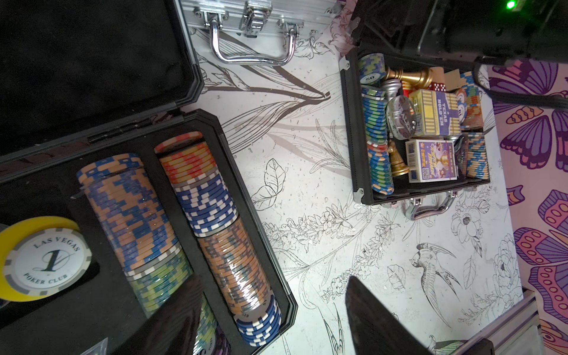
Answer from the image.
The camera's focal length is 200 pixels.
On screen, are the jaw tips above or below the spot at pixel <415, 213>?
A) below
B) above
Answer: A
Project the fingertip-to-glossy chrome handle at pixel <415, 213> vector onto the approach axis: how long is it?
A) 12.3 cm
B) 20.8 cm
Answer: B
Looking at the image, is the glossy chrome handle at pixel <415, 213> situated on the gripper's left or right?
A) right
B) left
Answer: A
